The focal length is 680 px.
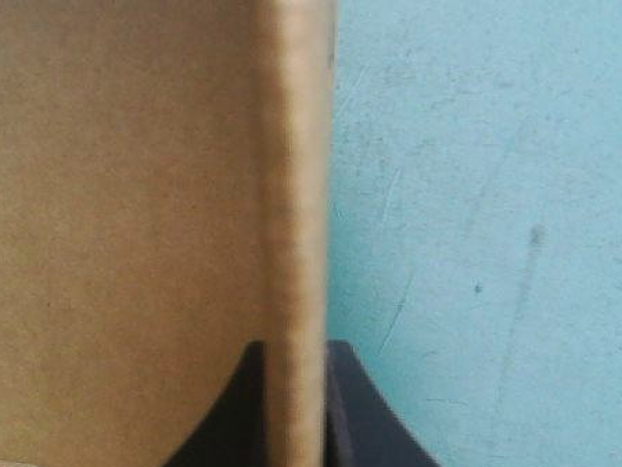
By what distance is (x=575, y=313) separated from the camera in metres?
0.328

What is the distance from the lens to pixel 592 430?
32.1 centimetres

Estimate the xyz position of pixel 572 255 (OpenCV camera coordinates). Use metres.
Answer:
(0.124, 0.010, 0.331)

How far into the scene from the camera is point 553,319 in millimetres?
328

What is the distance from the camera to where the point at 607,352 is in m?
0.325

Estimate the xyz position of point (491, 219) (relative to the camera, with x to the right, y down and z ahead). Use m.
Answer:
(0.087, -0.007, 0.335)

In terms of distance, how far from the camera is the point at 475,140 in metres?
0.340

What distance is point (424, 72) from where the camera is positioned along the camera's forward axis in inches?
13.60

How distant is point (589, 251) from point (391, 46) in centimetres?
13.9

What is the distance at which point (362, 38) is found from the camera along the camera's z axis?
34.9cm

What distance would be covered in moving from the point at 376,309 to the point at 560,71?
0.150m

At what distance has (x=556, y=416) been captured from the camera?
0.322 meters

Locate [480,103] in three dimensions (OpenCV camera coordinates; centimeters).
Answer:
(8.4, -6.5, 34.2)

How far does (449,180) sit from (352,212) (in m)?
0.050

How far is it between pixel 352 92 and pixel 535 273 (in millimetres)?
126

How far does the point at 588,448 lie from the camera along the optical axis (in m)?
0.320

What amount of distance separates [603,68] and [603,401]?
160 mm

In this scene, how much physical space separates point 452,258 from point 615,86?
11.7cm
